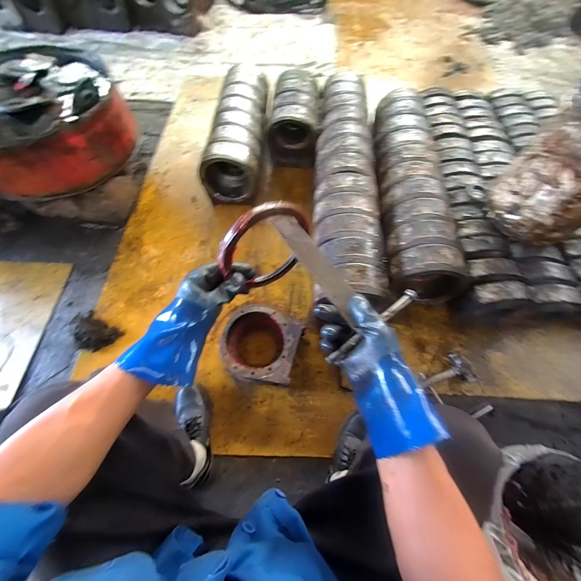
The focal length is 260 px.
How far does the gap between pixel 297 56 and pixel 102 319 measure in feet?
6.071

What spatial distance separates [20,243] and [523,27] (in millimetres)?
3097

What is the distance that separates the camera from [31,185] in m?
0.806

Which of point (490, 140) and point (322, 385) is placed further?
point (490, 140)

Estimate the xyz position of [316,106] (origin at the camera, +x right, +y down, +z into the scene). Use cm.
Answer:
(12.1, -84.5, 119.1)

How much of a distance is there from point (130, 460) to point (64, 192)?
93.1 cm

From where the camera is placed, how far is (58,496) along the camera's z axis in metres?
0.277

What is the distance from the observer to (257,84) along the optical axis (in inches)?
44.65

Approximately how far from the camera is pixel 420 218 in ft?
2.654

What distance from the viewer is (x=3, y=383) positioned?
29.50 inches

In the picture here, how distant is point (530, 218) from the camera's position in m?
0.760

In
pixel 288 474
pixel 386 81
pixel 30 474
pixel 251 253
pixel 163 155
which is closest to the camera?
pixel 30 474

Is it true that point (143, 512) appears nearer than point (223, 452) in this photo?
Yes

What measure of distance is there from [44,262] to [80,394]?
0.884m

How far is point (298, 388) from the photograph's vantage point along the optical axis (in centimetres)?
80.6

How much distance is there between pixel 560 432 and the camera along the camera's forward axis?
0.777 m

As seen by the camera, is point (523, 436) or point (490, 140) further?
point (490, 140)

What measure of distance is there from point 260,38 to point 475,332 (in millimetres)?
2122

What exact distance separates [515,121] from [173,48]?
1.894 metres

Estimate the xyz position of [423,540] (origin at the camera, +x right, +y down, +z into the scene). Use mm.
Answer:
(141, 265, 276)

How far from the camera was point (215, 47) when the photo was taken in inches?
63.35

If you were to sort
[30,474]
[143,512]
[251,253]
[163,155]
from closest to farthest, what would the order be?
[30,474] < [143,512] < [251,253] < [163,155]

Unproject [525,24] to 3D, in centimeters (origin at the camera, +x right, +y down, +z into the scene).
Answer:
(156.8, -177.7, 173.3)
